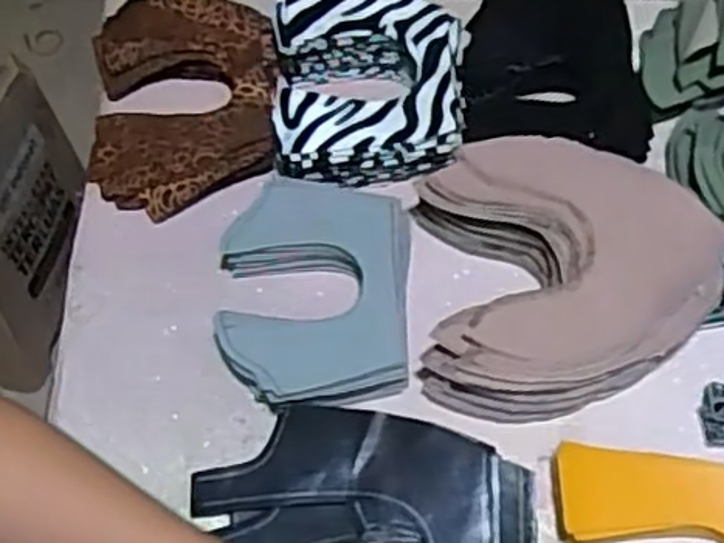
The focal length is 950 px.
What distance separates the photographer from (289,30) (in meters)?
0.70

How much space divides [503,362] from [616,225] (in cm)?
12.4

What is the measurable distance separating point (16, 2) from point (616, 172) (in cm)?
146.6

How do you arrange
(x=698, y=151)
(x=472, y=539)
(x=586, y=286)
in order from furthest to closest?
1. (x=698, y=151)
2. (x=586, y=286)
3. (x=472, y=539)

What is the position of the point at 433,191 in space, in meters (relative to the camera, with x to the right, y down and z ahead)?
(0.047, -0.052, 0.630)

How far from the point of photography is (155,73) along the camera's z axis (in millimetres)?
724

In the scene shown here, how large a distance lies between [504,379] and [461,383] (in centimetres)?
2.6

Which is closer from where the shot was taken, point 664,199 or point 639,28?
point 664,199

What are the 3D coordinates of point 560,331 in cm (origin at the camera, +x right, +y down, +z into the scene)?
(12.0, 3.6, 58.3)

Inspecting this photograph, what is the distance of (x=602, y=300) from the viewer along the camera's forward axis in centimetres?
59.4

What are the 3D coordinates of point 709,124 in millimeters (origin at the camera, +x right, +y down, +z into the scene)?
(239, -101, 670)

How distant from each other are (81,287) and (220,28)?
0.23 metres

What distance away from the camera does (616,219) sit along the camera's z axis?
0.62 meters

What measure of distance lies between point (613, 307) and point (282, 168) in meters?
0.24

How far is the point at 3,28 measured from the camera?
1.74 meters

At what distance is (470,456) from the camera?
0.55m

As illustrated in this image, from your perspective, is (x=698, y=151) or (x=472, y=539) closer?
(x=472, y=539)

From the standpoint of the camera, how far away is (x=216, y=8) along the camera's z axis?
72.6 centimetres

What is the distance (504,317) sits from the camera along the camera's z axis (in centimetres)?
57.8

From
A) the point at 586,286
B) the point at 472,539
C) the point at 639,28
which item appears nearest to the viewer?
the point at 472,539

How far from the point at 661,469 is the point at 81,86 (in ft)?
5.01

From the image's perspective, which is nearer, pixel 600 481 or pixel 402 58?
pixel 600 481

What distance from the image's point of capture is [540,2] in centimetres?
73.8
